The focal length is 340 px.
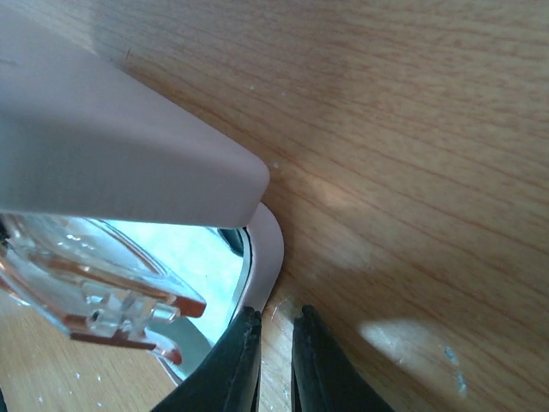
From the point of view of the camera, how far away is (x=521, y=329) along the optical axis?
65mm

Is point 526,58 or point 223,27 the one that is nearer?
point 526,58

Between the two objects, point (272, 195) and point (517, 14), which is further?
point (272, 195)

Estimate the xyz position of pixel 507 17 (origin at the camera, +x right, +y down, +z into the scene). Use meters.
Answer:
(0.045, -0.036, 0.064)

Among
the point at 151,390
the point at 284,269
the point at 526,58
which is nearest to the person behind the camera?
the point at 526,58

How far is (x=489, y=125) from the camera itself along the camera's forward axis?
6.7 cm

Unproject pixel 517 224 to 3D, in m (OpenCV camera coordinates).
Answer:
(0.047, 0.004, 0.065)

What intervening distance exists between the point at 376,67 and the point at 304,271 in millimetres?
57

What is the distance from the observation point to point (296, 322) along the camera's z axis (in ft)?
0.303

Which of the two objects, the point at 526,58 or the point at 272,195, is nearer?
the point at 526,58

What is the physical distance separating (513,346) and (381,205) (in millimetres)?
39

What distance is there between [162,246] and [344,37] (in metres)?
0.097

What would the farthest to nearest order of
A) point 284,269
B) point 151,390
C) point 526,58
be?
1. point 151,390
2. point 284,269
3. point 526,58

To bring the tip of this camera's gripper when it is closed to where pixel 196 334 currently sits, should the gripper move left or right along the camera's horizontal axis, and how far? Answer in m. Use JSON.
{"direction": "left", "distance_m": 0.029}

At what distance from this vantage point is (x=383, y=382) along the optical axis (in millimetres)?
84

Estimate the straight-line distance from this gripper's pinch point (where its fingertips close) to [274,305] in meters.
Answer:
0.009

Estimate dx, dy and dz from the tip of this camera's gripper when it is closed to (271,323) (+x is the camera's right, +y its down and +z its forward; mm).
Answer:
(-2, 5, 10)

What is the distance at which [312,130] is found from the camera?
0.306ft

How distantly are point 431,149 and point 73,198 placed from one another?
2.77 inches

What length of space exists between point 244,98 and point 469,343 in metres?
0.090

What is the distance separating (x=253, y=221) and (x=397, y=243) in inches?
1.46

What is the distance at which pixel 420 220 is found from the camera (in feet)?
0.249

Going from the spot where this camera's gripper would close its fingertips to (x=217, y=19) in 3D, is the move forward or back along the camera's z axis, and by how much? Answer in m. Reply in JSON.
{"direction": "forward", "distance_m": 0.019}

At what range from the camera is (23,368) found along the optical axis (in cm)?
29.2

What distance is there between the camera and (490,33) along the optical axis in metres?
0.066

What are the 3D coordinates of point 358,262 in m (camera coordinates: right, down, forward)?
(0.022, 0.015, 0.086)

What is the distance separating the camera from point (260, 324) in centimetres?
9.1
